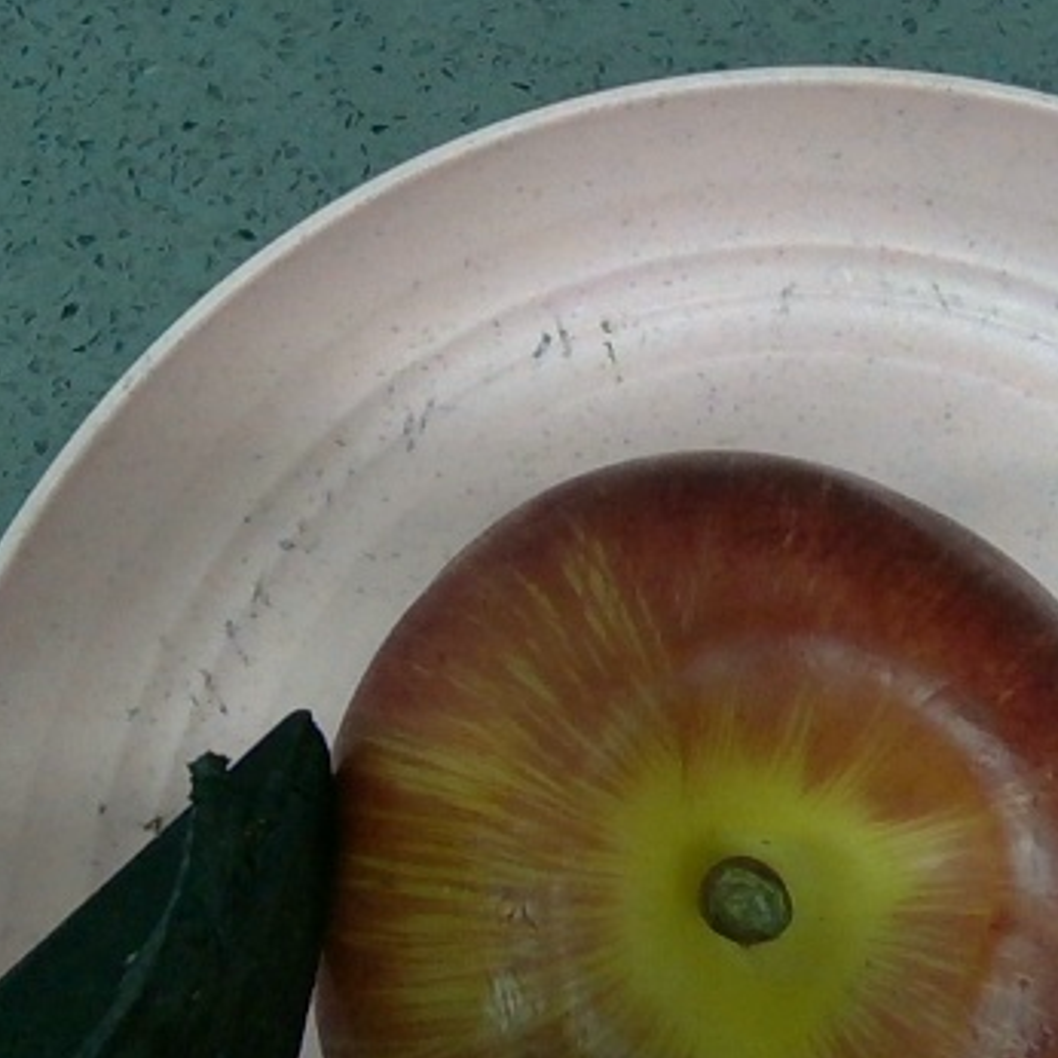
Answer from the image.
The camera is 16.8 centimetres above the counter.
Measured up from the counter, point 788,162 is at 2.3 centimetres.
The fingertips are 6.6 centimetres off the counter.
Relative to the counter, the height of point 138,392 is 2.9 centimetres.
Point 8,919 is 1.8 centimetres above the counter.
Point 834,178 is 2.2 centimetres above the counter.
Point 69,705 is 1.9 centimetres above the counter.
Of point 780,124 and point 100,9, point 780,124 is higher.
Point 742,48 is 0.0 centimetres above the counter.
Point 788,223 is 1.7 centimetres above the counter.
